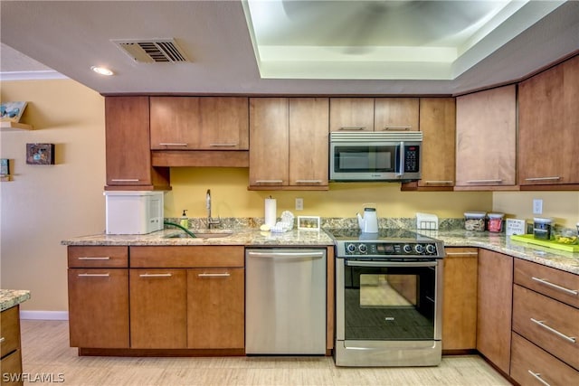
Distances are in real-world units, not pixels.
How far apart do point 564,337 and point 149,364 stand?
2.70 meters

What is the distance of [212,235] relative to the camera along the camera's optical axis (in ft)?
8.25

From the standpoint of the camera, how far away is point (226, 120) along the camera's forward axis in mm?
2387

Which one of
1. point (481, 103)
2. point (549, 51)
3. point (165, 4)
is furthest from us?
point (481, 103)

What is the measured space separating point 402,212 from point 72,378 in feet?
10.1

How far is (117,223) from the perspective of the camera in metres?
2.29

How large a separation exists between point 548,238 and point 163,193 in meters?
3.26

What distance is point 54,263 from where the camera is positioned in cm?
276

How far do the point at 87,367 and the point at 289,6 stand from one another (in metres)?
2.95

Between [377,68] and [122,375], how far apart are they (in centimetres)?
301

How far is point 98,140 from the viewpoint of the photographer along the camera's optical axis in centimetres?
271

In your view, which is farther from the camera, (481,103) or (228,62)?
(481,103)

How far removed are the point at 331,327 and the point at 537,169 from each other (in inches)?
76.8

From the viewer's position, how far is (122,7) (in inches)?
49.6

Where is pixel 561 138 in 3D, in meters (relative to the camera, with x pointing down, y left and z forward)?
(-0.37, -1.85, 1.80)

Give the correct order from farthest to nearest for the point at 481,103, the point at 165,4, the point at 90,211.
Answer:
1. the point at 90,211
2. the point at 481,103
3. the point at 165,4

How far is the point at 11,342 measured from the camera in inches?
42.0

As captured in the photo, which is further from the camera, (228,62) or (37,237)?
(37,237)

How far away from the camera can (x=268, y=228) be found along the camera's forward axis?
249 centimetres

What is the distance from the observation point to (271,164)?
7.91 feet

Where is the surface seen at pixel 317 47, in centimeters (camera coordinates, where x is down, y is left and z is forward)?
(-118, -22, 215)

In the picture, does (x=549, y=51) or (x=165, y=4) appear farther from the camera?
(x=549, y=51)

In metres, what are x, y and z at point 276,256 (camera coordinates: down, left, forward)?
(0.49, 0.10, 2.04)
